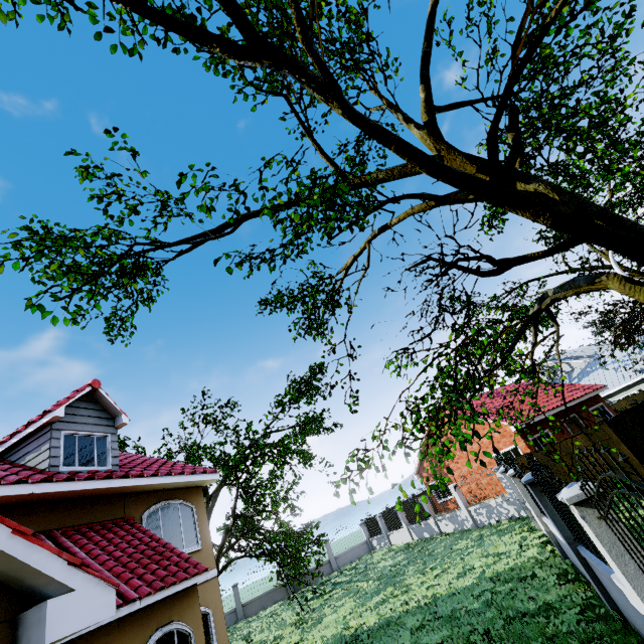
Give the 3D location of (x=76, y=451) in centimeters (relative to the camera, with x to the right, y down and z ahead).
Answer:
(-690, 364, 907)

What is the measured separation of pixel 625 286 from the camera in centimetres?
477

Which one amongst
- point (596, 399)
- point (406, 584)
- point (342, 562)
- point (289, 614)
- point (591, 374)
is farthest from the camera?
point (591, 374)

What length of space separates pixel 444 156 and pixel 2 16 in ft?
20.2

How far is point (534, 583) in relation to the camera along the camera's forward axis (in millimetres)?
8000

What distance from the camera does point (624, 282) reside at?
15.8ft

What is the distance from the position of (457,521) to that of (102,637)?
19.1 meters

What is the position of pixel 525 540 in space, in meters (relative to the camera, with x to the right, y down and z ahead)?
(7.98, 8.58, 12.62)

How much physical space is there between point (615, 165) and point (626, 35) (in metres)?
2.97

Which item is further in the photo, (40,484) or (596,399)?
(596,399)

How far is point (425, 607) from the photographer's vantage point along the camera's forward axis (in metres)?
9.80

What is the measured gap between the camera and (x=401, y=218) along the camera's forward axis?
8211 mm

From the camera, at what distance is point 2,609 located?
220cm

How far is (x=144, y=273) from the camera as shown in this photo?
9.46m

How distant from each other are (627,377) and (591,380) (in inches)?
139

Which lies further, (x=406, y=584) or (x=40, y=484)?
(x=406, y=584)

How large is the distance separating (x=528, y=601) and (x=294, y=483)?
41.8 ft

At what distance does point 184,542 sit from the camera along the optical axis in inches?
412

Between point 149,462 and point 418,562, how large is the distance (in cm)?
1386

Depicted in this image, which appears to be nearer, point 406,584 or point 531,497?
point 531,497

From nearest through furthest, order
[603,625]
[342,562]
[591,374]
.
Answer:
[603,625] < [342,562] < [591,374]

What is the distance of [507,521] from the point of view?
53.1ft

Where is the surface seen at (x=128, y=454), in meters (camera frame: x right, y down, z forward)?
(-8.56, 5.85, 14.23)
